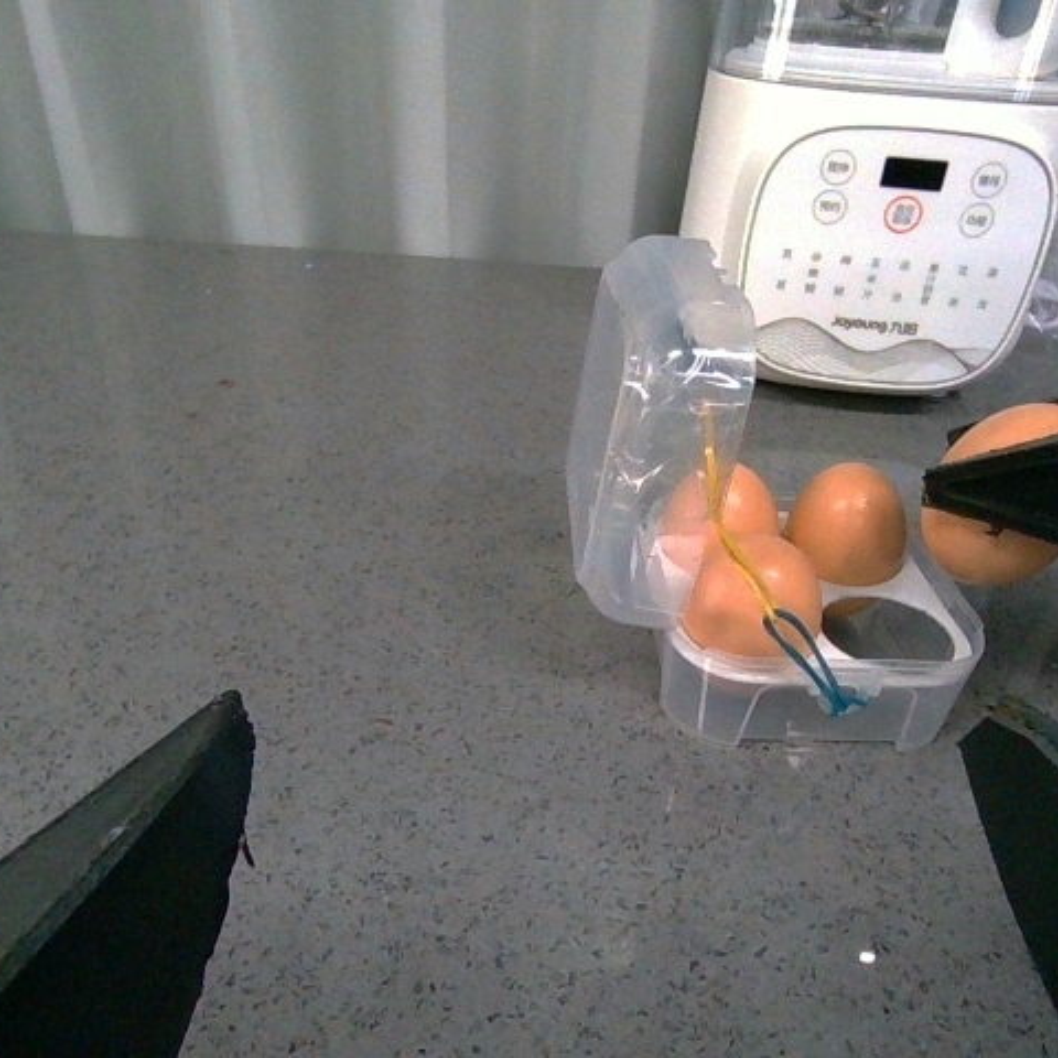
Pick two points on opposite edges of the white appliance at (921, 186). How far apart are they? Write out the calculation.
Physical span ≈ 19.4 cm
Opposite edges: (694, 148), (1057, 210)
Span in pixels = sqrt((1057 - 694)^2 + (210 - 148)^2) = 368 px
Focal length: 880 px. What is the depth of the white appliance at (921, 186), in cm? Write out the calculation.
Distance from the camera = focal length * physical span / span in pixels = 880 * 19.4 / 368 = 46.4 cm
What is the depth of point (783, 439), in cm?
47.9
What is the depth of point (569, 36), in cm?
66.5
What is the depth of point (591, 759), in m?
0.269
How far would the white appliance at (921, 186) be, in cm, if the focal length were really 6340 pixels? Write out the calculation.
Distance from the camera = focal length * physical span / span in pixels = 6340 * 19.4 / 368 = 334.2 cm
